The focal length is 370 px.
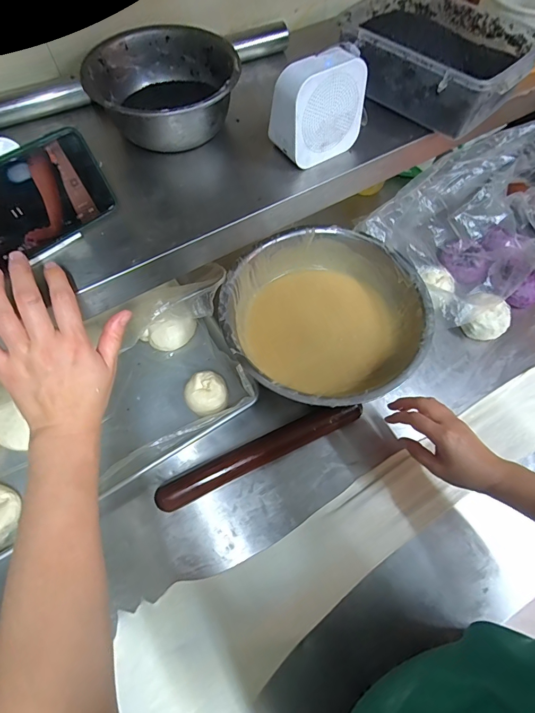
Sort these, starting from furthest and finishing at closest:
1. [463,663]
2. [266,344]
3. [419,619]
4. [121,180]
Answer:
[266,344]
[419,619]
[121,180]
[463,663]

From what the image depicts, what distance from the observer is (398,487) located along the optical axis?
0.542 m

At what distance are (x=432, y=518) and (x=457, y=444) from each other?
0.149 meters

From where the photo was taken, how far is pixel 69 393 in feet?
1.059

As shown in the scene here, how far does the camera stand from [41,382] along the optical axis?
31.3 cm

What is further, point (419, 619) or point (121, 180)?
point (419, 619)

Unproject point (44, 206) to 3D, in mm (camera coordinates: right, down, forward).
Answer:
(-202, -137, 340)

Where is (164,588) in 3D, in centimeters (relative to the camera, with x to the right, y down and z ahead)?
(-13.7, 30.9, 49.8)

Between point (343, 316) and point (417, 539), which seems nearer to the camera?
point (417, 539)

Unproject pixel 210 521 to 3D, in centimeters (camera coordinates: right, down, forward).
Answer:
(-8.2, 23.9, 54.0)

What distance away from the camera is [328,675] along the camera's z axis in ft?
1.525

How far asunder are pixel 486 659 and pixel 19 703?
31.3 centimetres

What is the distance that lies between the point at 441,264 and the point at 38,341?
2.107 ft

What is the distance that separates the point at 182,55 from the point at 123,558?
2.177 feet

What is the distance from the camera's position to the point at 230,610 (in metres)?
0.483

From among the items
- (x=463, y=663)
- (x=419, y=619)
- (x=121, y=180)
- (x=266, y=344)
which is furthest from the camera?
(x=266, y=344)

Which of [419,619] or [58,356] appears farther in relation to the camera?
[419,619]

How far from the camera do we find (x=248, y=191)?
16.76 inches

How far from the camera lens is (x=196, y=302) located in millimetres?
568

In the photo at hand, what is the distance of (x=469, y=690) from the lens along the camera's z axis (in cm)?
24.6

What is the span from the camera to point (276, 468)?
57.0cm

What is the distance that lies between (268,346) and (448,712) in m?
0.488

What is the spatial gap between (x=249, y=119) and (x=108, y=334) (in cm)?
33.1
